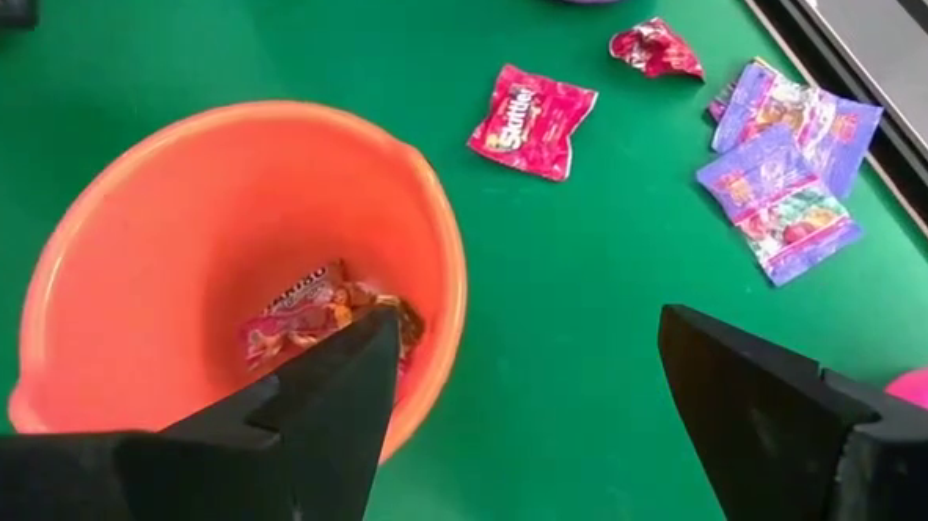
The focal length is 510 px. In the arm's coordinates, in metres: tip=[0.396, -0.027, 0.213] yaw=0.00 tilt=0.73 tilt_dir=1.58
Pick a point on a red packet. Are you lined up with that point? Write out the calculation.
Red packet: pixel (531, 118)
Going straight down, the gripper lands at: (508, 401)
Gap right in the image ≈ 0.018 m
Gap up in the image ≈ 0.192 m
Image right, in the arm's axes = (cos(yaw), sin(yaw)) = (cos(0.00), sin(0.00)) = (1.000, 0.000)
Image up, in the arm's axes = (-sin(yaw), cos(yaw)) = (0.000, 1.000)
Move = gap right × image right + gap up × image up = 0.018 × (1.000, 0.000) + 0.192 × (0.000, 1.000) = (0.018, 0.192) m
Target = tip + move = (0.396, -0.027) + (0.018, 0.192) = (0.414, 0.165) m
Distance to move = √(0.018² + 0.192²) = 0.193 m
Lined up (within 0.02 m)? 0.193 ≥ 0.02, so no
